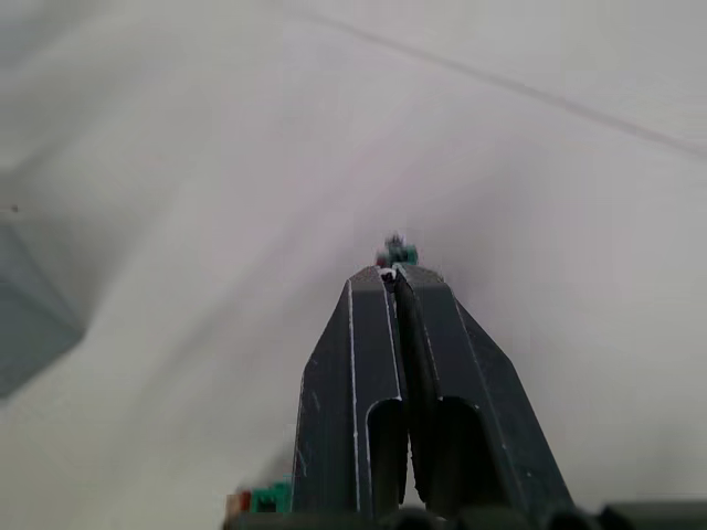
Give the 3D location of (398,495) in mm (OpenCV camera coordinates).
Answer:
(7, 36, 66)

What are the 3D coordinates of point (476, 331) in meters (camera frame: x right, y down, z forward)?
(0.020, 0.011, 0.069)

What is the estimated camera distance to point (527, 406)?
6.1 centimetres

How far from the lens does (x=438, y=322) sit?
2.70 inches

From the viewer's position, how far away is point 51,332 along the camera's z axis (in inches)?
5.58

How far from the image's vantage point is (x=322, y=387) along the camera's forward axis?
0.062m

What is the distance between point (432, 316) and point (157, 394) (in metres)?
0.095

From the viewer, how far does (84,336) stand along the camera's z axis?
0.472 feet

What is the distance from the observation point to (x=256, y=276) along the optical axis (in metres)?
0.147

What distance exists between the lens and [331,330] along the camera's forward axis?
0.071 metres

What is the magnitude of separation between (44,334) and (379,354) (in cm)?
13.0

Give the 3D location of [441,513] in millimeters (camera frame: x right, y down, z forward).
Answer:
(13, 39, 66)

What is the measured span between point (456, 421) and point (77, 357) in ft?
0.431

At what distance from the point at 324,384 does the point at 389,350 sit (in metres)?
0.011

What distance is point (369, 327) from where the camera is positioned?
0.069m

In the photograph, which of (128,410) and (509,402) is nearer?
(509,402)

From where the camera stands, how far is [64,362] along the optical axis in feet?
0.457
